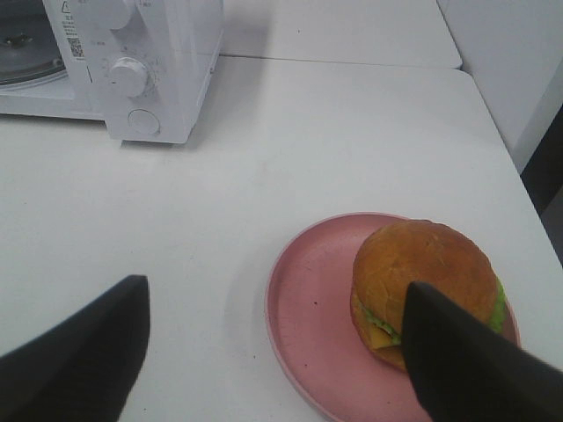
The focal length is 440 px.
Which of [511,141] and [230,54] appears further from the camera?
[230,54]

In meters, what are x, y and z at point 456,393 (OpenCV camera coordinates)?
(0.036, 0.041, 0.092)

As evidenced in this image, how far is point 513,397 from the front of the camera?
0.238ft

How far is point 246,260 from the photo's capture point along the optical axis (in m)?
0.431

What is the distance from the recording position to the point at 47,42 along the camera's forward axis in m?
0.590

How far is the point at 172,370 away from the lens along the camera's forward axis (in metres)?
0.357

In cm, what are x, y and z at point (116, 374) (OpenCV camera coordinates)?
(-3.5, 3.8, 9.4)

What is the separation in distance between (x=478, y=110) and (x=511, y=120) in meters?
0.057

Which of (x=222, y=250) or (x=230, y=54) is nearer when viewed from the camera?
(x=222, y=250)

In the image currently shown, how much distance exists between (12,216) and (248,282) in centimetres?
26.0

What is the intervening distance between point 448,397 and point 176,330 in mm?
320

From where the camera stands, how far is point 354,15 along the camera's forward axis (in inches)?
31.42

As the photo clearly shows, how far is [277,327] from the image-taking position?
0.370 meters

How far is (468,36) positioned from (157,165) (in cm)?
52.1

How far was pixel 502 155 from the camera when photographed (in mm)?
552

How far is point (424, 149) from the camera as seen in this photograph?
1.816 ft

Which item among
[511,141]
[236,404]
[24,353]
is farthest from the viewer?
[511,141]

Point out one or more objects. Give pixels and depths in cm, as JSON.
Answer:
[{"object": "pink plate", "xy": [304, 325], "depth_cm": 37.6}, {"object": "burger", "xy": [422, 264], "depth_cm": 30.7}]
